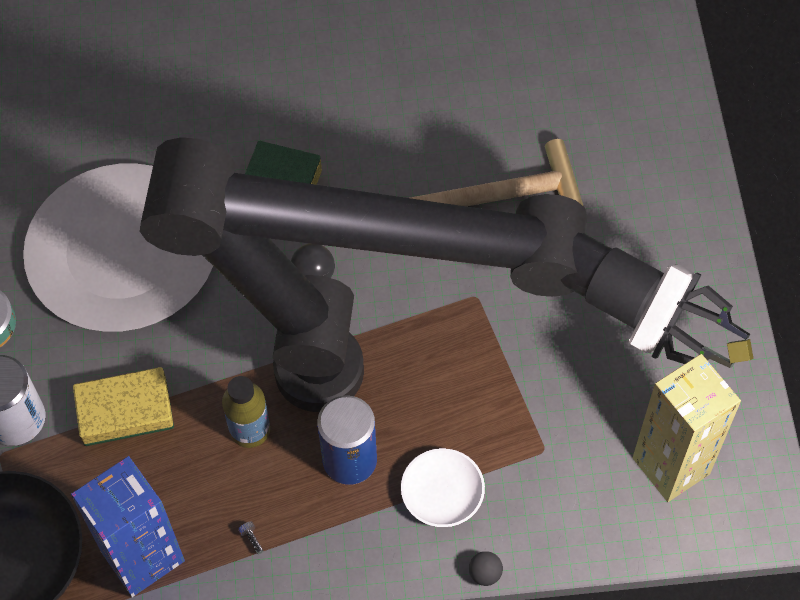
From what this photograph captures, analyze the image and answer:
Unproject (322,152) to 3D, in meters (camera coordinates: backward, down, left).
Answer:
(-2.187, -0.198, 0.104)

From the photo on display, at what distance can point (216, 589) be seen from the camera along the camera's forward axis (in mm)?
1904

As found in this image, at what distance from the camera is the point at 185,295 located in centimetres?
207.1

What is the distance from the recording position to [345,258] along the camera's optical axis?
2110mm

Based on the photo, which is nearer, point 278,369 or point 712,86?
point 278,369

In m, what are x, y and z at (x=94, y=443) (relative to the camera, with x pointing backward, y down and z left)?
(-1.987, 0.175, 0.373)

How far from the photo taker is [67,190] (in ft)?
7.043

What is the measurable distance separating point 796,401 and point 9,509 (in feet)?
4.882

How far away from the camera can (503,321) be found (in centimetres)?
206.5

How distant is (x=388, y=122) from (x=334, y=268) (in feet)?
0.827

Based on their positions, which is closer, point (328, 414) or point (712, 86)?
point (328, 414)

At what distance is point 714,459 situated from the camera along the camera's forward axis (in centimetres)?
191.7

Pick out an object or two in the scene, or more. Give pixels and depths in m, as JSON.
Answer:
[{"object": "sponge", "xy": [284, 163], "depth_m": 2.136}, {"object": "bolt", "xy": [251, 536], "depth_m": 1.920}]

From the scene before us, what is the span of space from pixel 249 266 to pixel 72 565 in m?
0.430

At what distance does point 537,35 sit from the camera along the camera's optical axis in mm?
2274

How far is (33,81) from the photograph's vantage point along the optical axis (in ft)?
7.372

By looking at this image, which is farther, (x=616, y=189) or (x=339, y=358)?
(x=616, y=189)

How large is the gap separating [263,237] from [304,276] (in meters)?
0.137
